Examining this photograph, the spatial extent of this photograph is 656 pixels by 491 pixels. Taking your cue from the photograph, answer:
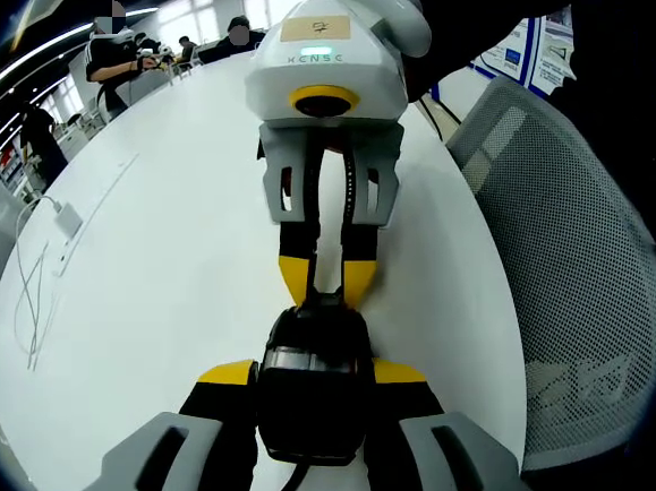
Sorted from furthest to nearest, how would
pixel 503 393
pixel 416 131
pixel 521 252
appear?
pixel 416 131 → pixel 521 252 → pixel 503 393

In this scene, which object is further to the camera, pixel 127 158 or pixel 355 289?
pixel 127 158

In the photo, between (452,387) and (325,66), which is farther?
(452,387)

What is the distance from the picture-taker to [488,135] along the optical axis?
10.10 inches

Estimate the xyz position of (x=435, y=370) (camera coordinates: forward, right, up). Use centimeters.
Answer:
(15.3, 8.3, -9.5)

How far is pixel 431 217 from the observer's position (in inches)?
9.41

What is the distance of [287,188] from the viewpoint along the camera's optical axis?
0.499ft

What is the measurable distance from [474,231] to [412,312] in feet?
0.41

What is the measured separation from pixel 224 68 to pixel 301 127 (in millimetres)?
1153

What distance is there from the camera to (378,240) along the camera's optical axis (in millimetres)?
223

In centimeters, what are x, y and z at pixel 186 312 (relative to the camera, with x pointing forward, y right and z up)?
(17.8, -12.4, -5.8)

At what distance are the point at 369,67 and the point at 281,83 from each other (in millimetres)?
32

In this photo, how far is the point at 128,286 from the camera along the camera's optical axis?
7.44 inches

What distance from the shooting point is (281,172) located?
0.14 meters

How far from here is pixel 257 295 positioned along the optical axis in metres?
0.19

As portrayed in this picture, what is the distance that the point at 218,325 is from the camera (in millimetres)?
173

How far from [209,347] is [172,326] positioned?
1.71 inches
